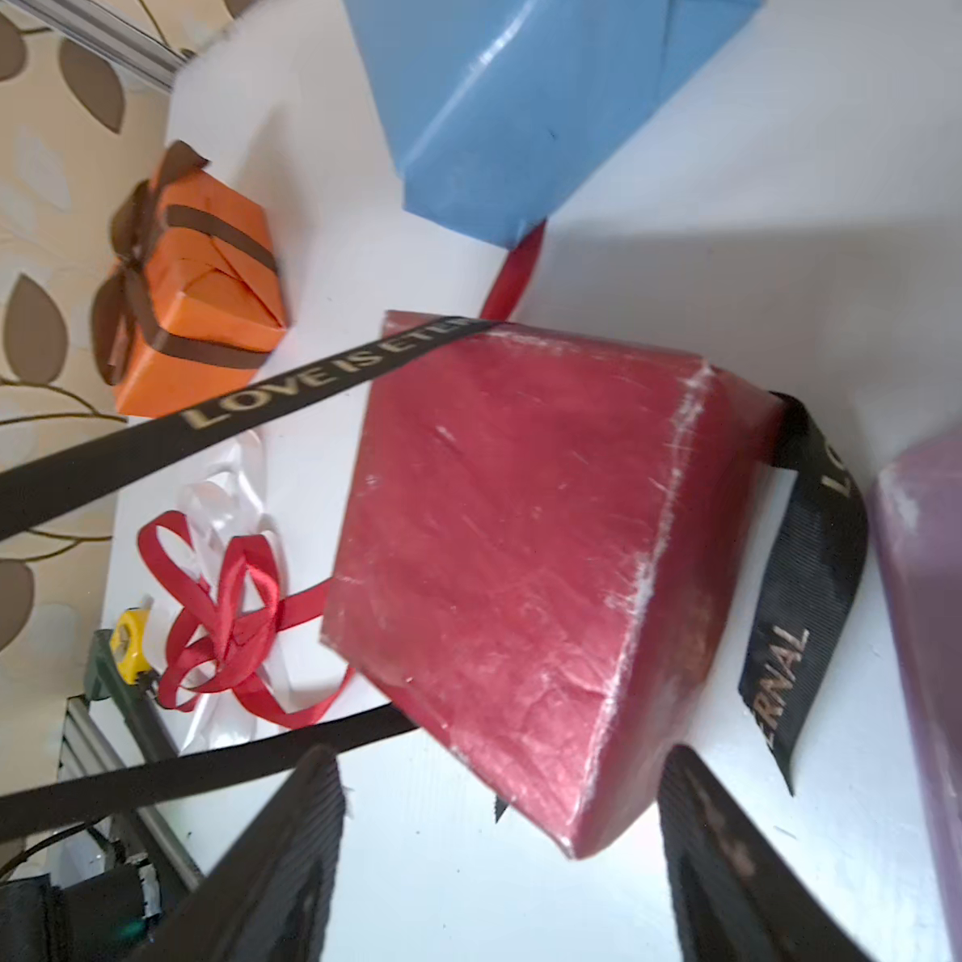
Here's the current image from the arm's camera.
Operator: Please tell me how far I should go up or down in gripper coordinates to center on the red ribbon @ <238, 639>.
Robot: It's 21.1 cm down in the gripper's frame.
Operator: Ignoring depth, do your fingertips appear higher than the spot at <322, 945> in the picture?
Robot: Yes.
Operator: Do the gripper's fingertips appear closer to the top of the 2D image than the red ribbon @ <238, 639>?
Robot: No.
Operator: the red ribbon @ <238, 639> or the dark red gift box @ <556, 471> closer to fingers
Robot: Closer one's the dark red gift box.
